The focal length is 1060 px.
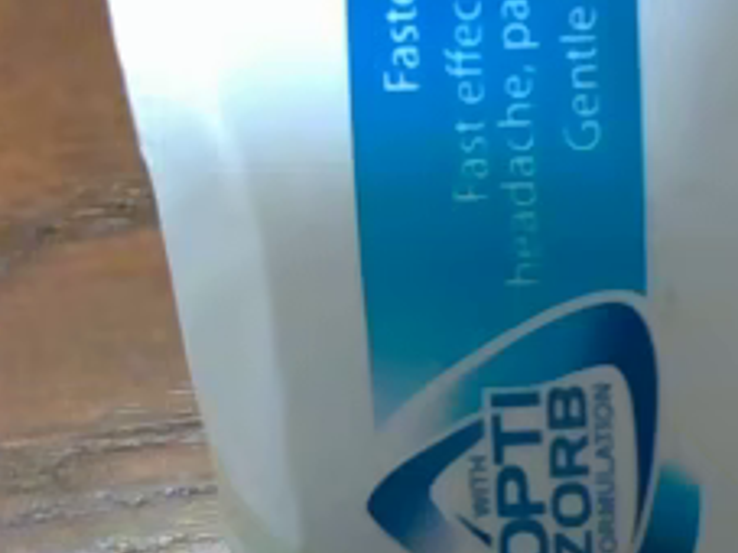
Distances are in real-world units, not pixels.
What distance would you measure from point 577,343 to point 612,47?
0.02m

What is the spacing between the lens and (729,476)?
60 mm

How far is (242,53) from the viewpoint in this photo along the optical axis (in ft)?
0.21

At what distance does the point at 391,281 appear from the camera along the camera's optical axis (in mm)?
63

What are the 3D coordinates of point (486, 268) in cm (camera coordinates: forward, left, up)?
(6.2, -0.7, 0.0)

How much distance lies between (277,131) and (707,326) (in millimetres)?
27

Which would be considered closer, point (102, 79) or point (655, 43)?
point (655, 43)

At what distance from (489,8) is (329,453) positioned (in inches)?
1.08

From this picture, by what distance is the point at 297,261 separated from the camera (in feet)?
0.21

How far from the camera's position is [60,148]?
0.318 feet

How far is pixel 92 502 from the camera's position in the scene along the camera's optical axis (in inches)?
3.92

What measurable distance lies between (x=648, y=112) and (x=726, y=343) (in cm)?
1.4

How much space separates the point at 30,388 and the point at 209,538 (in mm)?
20

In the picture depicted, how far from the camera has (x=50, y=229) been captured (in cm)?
9.8

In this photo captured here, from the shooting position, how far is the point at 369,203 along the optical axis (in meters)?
0.06

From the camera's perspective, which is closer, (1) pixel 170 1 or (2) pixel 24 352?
(1) pixel 170 1

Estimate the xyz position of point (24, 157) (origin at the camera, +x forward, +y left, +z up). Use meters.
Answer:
(0.098, 0.027, 0.009)

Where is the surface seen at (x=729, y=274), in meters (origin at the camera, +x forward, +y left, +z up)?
(0.059, -0.021, 0.000)

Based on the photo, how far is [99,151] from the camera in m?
0.10

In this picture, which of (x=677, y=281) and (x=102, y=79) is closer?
(x=677, y=281)
